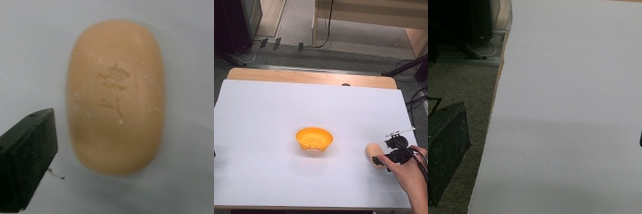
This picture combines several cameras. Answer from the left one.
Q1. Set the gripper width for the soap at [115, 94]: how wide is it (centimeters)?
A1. 5.6 cm

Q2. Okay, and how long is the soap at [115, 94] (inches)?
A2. 3.5 in

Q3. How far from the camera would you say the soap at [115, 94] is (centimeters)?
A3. 10.4 cm

